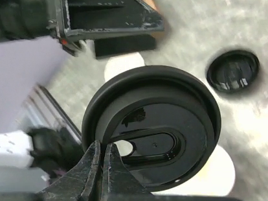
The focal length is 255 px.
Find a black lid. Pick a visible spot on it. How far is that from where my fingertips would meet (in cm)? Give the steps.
Where the fingertips would meet: at (103, 149), depth ≈ 14.9 cm
Black lid: at (173, 126), depth ≈ 14.7 cm
Ahead = object depth - fingertip depth = 14.7 - 14.9 = -0.2 cm
Right of the fingertips ≈ 4.0 cm
Down from the fingertips ≈ -1.3 cm
Total distance = √(ahead² + right² + down²) = √((-0.2)² + 4.0² + (-1.3)²) = 4.2 cm
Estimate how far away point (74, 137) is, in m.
0.663
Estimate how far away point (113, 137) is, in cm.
14.9
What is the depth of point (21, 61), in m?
0.730
